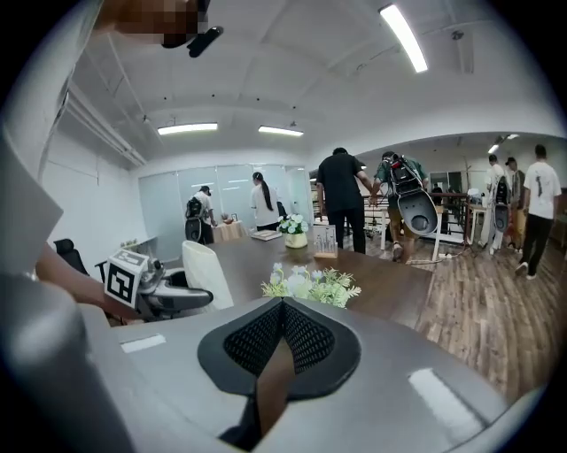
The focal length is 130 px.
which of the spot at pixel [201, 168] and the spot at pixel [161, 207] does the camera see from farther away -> The spot at pixel [201, 168].
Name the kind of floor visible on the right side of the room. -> Wood-look plank flooring.
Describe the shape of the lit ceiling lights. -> Long, thin rectangles.
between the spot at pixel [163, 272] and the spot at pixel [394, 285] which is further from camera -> The spot at pixel [394, 285], by depth.
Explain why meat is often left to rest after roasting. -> Resting lets the juices settle back through the meat, so less runs out when it is cut.
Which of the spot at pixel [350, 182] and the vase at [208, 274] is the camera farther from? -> The spot at pixel [350, 182], it's more distant.
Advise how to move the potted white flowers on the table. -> Grip the pot, not the blooms.
